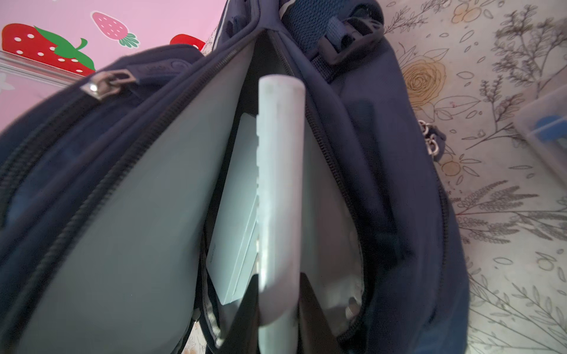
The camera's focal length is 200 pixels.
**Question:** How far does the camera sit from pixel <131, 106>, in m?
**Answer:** 0.096 m

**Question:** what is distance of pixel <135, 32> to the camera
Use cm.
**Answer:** 50.4 cm

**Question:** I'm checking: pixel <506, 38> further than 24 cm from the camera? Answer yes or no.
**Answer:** No

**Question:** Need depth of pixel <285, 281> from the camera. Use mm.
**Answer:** 71 mm

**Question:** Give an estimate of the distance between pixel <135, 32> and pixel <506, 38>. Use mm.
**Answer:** 685 mm

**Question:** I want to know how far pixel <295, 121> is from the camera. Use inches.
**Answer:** 2.6 in

